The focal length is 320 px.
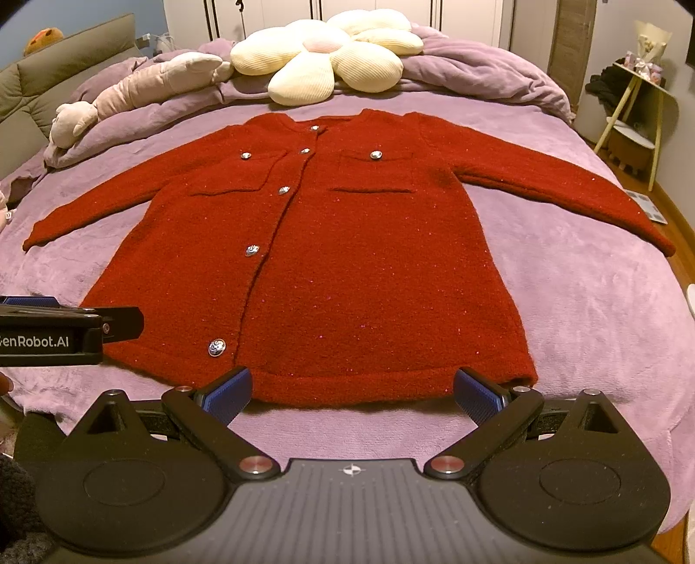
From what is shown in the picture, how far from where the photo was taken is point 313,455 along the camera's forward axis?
212 millimetres

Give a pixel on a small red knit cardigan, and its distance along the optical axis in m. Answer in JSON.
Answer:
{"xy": [348, 260], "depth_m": 0.309}

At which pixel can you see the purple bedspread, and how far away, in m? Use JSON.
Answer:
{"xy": [587, 295], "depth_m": 0.270}

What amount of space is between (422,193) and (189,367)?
0.318m

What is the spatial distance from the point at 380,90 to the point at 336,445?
0.757 m

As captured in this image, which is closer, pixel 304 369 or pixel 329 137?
pixel 304 369

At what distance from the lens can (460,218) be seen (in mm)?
337

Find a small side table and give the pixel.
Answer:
(657,137)

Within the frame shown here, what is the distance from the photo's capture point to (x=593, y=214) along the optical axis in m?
0.356

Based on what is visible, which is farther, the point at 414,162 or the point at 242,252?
the point at 414,162

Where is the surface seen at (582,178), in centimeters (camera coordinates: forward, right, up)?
(40.7, 37.7, 18.7)

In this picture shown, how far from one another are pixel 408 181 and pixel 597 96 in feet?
7.516

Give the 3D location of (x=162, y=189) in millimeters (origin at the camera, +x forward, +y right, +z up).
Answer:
(422, -296, 160)

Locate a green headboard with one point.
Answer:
(57, 74)

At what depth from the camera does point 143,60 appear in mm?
807

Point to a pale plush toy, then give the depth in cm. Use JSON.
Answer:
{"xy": [143, 87], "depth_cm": 64.0}

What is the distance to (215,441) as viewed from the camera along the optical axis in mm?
63

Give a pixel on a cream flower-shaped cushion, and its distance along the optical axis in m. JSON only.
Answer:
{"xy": [326, 57], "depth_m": 0.675}

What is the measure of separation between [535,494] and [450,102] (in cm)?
80.4

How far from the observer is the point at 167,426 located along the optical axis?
0.076 meters

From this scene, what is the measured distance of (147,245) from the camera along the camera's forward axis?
1.132ft

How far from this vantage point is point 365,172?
1.374ft

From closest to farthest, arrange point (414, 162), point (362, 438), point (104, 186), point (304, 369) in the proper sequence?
point (362, 438) < point (304, 369) < point (414, 162) < point (104, 186)
